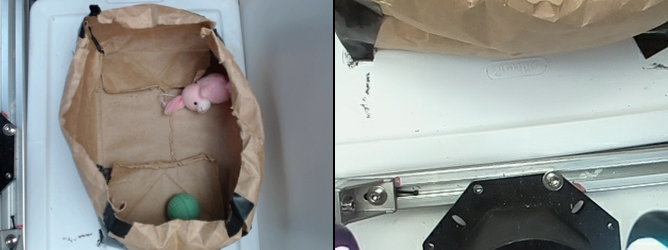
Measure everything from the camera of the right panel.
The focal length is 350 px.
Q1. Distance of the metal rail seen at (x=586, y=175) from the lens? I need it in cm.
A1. 27.6 centimeters.

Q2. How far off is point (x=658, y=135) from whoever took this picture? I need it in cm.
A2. 27.8 centimeters or so.

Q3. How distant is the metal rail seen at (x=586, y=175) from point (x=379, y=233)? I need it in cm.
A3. Around 17.1 centimeters, point to point.

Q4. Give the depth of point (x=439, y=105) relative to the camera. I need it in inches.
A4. Estimated at 10.8 inches.

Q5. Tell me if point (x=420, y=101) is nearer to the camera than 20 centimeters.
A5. No.

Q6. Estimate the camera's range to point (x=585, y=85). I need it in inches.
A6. It's roughly 11.0 inches from the lens.

